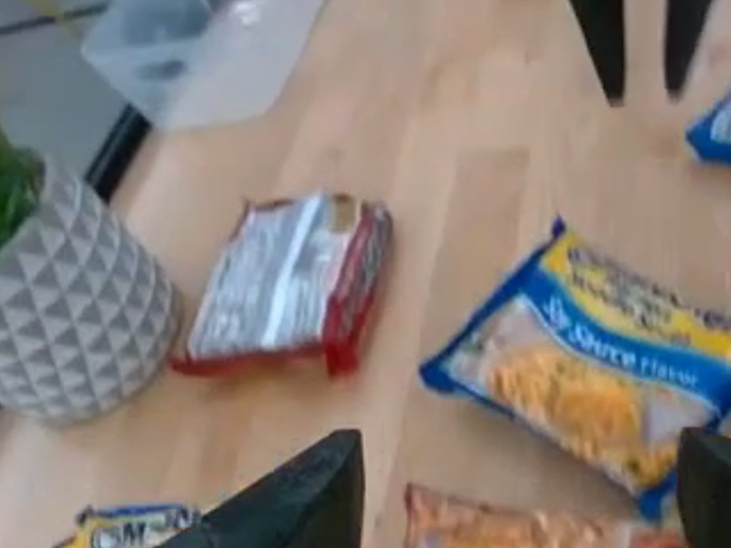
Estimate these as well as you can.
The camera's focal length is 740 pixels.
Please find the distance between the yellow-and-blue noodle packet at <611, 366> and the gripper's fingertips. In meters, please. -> ~0.223 m
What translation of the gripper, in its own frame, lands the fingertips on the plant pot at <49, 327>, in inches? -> left by 9.3 in, down by 2.9 in and forward by 11.1 in
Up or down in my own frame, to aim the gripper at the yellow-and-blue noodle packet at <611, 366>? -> down
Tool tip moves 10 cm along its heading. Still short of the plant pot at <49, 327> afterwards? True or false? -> true
